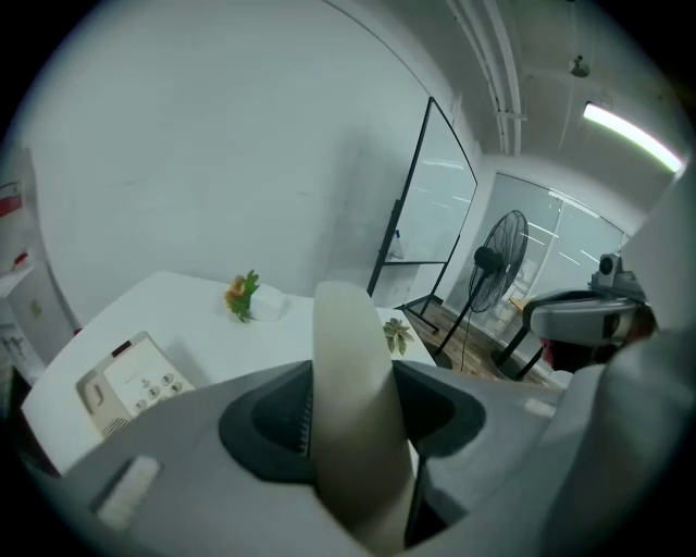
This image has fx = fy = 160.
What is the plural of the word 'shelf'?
The plural of 'shelf' is 'shelves'.
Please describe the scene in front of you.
A gripper holds a long, pale object over a white table with a beige device and small plants on it. Behind the table are a plain pale wall, a whiteboard on a stand and a black fan. A bright tube light hangs from the ceiling near some glass panels.
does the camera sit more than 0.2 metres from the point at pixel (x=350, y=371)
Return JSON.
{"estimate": false}
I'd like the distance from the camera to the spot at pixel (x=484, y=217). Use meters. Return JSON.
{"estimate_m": 1.934}
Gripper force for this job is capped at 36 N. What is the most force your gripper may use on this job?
36 N
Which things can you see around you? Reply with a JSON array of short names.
["table", "flowers", "small succulent-like plant", "beige device with round buttons", "whiteboard", "fan", "ceiling light", "gripper"]
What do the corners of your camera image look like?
Dark, with a rounded vignette
